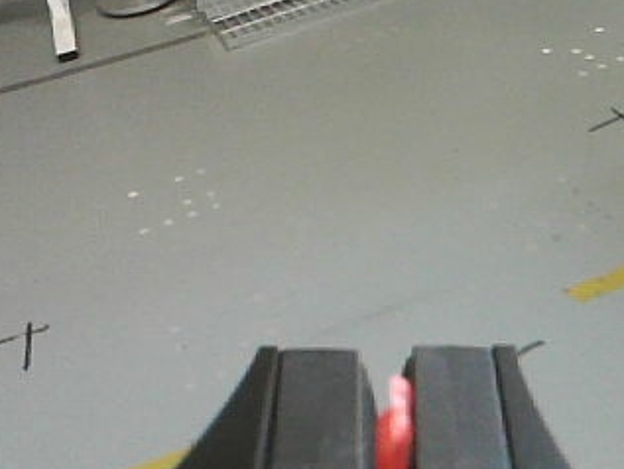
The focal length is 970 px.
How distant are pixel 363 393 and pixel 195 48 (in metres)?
2.715

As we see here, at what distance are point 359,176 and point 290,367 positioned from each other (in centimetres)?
195.5

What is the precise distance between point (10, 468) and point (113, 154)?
3.053ft

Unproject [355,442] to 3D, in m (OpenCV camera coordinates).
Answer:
(0.005, 0.022, 0.107)

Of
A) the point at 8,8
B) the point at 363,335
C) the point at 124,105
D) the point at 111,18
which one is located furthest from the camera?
the point at 8,8

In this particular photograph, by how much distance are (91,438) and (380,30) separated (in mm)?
1433

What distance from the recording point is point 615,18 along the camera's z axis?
2399mm

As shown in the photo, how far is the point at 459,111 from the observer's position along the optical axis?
219.3cm

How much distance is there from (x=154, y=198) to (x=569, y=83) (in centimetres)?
97.7

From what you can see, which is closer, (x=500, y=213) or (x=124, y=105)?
(x=500, y=213)

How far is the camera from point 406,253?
1.820m

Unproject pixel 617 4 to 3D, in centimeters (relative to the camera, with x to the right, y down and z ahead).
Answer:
(79.7, -59.9, 245.7)

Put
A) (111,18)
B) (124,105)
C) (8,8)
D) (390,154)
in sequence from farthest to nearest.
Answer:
(8,8) > (111,18) > (124,105) > (390,154)

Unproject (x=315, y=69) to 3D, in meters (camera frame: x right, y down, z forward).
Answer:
(0.010, -0.428, 2.505)

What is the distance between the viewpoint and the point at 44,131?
8.286ft

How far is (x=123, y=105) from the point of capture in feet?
8.376

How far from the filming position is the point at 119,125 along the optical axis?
8.120ft

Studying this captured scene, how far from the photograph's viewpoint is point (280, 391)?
0.377 feet

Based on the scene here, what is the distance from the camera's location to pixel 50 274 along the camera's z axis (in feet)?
6.595

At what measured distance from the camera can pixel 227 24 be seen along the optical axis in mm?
2825

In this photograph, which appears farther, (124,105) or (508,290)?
(124,105)

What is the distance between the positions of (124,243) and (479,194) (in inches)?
28.94

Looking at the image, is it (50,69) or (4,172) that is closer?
(4,172)
